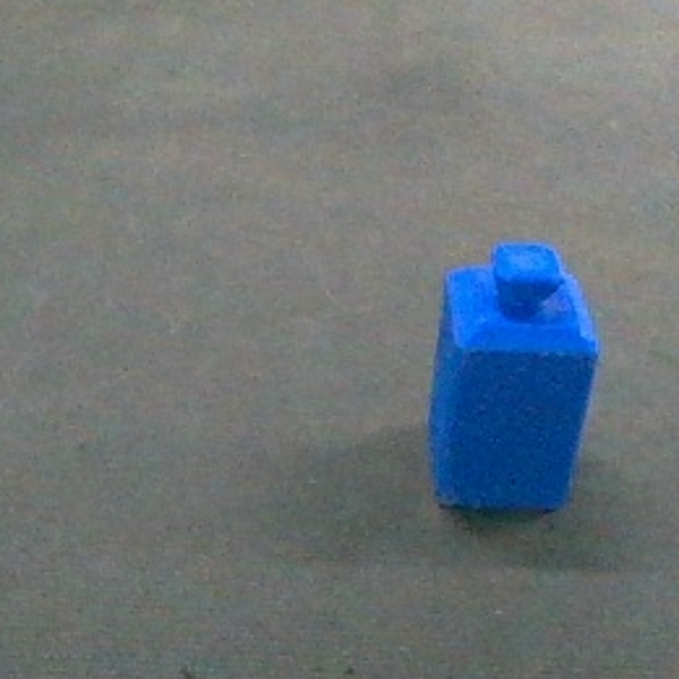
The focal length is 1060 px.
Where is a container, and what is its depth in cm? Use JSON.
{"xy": [518, 330], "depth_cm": 33.5}
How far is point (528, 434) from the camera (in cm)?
34.8
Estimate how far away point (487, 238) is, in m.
0.54
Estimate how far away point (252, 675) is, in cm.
31.0
